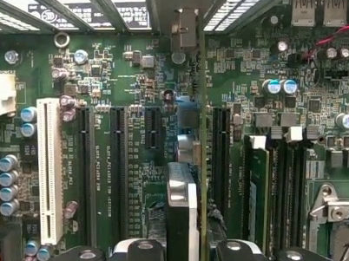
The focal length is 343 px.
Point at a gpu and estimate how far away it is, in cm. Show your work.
Location: (182, 231)
Opposite edges: (167, 237), (199, 237)
Size in the image = 199 - 167 = 32 px
True size ~ 1.2 cm
Distance from the camera = focal length * true size / size in the image = 343 * 1.2 / 32 = 12.9 cm
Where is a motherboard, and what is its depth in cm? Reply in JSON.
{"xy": [123, 74], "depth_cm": 20.6}
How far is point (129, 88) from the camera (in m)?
0.21
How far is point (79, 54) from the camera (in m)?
0.20
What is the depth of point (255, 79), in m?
0.21
